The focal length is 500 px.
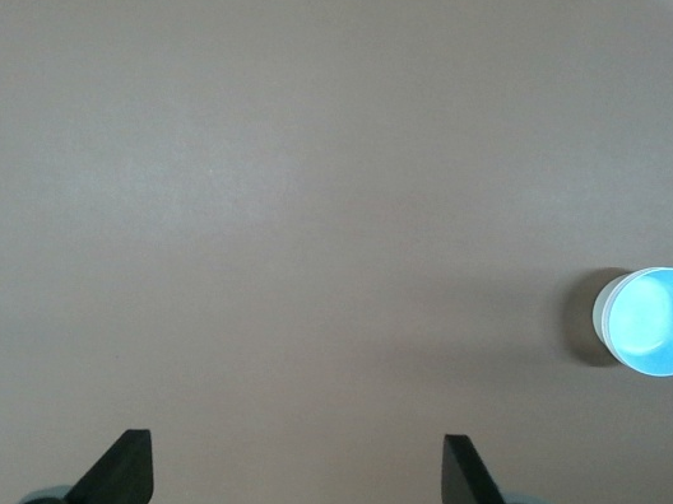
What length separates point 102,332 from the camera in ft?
1.976

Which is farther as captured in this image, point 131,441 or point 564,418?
point 564,418

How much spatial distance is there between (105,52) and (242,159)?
0.675 feet

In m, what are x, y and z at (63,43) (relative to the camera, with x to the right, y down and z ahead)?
(-0.324, -0.247, 0.588)

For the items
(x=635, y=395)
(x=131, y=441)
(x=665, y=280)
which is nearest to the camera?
(x=131, y=441)

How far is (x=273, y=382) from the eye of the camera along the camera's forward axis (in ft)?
1.970

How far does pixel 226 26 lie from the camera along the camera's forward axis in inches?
23.00

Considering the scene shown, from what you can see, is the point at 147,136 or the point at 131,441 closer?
the point at 131,441

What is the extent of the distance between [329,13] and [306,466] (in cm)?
54.6

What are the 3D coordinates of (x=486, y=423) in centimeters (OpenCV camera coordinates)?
(18.4, 21.1, 59.7)

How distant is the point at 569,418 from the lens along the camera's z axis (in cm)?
59.5

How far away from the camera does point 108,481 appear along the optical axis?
0.394ft

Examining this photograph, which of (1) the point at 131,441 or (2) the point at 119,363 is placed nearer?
(1) the point at 131,441

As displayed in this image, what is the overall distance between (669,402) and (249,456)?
1.706 feet

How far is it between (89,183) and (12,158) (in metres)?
0.100

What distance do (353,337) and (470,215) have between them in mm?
202

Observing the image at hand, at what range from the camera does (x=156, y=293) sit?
0.598 metres

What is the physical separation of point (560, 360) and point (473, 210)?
211 millimetres

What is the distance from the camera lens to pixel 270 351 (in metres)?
0.599

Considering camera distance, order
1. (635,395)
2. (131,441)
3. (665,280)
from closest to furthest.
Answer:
(131,441) < (665,280) < (635,395)

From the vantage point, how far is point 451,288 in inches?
23.32

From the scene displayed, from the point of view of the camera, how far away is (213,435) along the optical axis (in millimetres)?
605

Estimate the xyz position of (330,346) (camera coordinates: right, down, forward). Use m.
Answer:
(-0.007, 0.116, 0.598)
